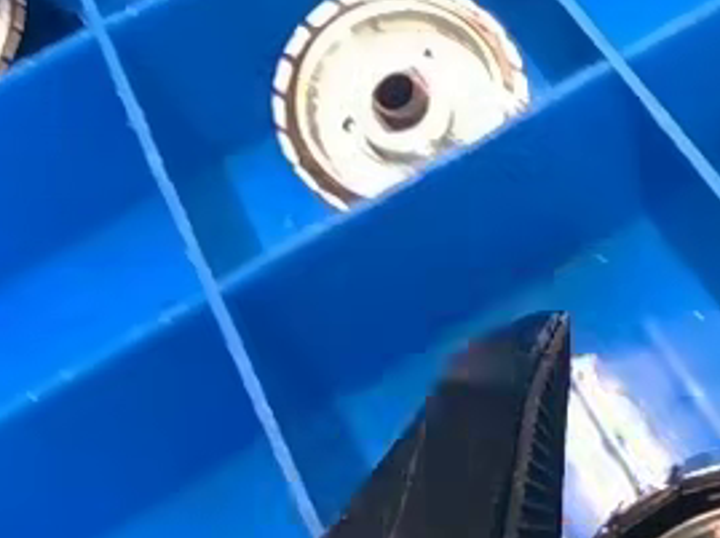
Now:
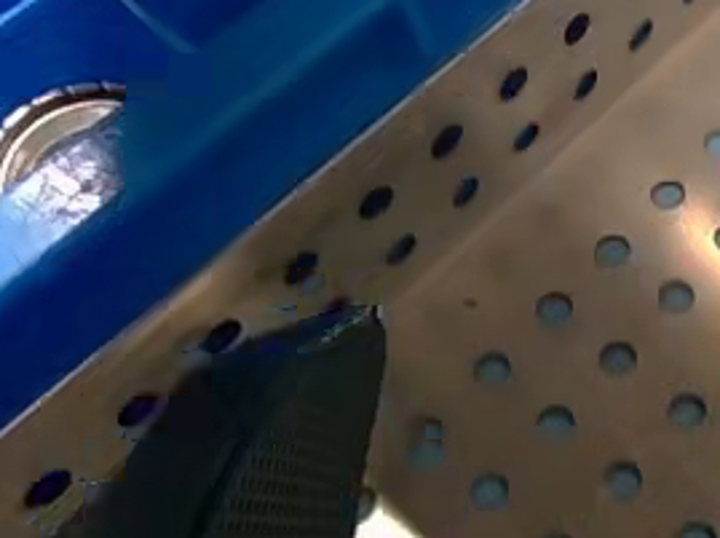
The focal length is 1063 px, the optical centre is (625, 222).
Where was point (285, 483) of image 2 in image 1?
on the gripper
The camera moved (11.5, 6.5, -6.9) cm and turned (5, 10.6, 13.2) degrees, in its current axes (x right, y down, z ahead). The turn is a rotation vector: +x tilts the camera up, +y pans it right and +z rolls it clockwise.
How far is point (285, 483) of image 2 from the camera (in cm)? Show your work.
In image 1: it moves with the camera, so can't triangulate
Depth ≈ 7.6 cm
